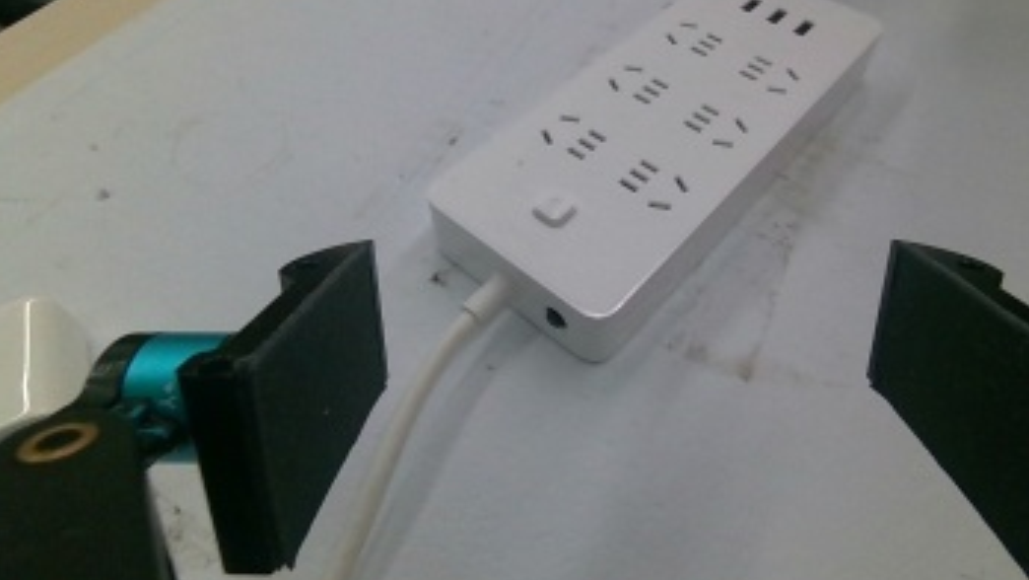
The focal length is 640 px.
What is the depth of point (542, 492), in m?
0.198
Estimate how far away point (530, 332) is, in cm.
23.3
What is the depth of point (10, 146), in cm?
29.1
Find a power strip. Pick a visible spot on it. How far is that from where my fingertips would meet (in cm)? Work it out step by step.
Where the fingertips would meet: pixel (625, 312), depth ≈ 11.4 cm
Power strip: pixel (589, 205), depth ≈ 23.1 cm
Ahead = object depth - fingertip depth = 23.1 - 11.4 = 11.7 cm
Right of the fingertips ≈ -0.3 cm
Down from the fingertips ≈ -3.0 cm
Distance = sqrt(ahead^2 + right^2 + down^2) = sqrt(11.7^2 + (-0.3)^2 + (-3.0)^2) = 12.1 cm
